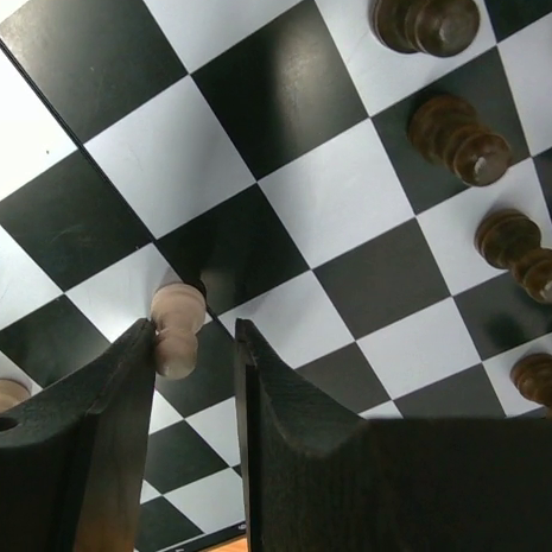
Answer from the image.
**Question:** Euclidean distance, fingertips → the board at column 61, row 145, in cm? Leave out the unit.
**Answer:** 6.3

